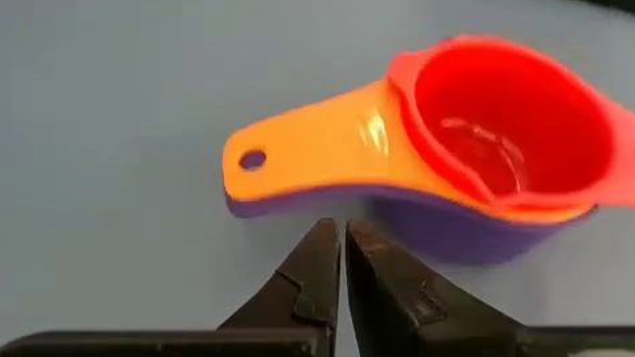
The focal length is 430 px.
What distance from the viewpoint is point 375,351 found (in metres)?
0.081

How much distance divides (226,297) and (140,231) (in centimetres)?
4.8

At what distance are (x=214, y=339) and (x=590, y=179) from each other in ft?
0.508

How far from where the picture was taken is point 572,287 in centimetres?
19.6

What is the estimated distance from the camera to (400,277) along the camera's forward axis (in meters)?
0.076

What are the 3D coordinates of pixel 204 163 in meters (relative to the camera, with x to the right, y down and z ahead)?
(-0.055, -0.007, 0.209)

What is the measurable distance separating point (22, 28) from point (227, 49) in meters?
0.120

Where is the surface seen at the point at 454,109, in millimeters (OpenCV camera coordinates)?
(58, -29, 188)

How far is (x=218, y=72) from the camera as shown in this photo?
0.792 ft

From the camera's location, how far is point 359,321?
9.2cm

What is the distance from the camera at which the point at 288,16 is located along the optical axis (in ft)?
0.893

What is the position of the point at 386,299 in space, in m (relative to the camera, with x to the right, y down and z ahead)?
(0.011, 0.020, 0.073)

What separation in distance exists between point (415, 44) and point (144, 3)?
17.0cm

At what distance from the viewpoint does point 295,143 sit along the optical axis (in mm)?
149

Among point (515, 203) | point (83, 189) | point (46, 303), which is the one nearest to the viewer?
point (515, 203)

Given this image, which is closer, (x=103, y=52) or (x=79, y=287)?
(x=79, y=287)

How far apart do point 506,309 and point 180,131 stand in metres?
0.171

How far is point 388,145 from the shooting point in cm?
14.6

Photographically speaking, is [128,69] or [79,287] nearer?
[79,287]

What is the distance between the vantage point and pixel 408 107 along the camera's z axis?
0.147 meters

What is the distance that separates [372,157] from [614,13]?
0.269m

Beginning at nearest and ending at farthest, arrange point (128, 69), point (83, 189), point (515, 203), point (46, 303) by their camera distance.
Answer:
1. point (515, 203)
2. point (46, 303)
3. point (83, 189)
4. point (128, 69)

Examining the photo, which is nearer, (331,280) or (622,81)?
(331,280)
